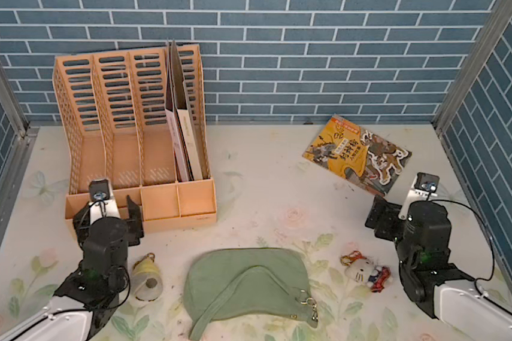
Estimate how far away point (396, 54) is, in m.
1.097
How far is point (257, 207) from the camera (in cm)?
106.4
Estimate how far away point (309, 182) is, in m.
1.123
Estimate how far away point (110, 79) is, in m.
1.057
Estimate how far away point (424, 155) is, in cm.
117.6
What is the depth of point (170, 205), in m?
1.004
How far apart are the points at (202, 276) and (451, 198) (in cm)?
65.0
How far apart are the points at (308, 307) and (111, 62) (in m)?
0.688
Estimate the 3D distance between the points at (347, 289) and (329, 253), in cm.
8.7
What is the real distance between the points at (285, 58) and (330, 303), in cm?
58.7
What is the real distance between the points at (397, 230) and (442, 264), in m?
0.101
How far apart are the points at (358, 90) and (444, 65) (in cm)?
21.4
